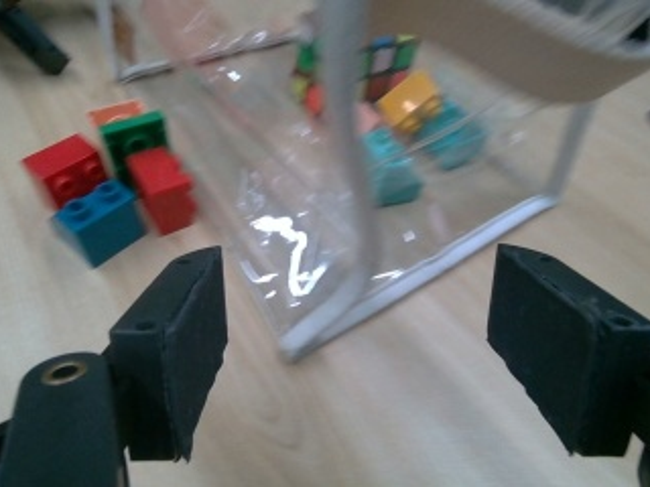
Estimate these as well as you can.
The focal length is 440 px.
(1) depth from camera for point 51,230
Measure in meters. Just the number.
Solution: 0.226
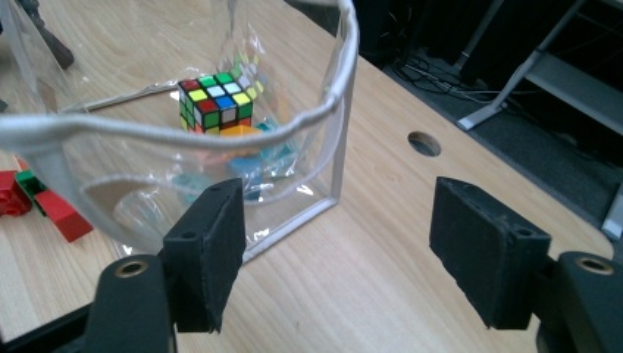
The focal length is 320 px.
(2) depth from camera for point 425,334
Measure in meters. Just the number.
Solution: 0.269
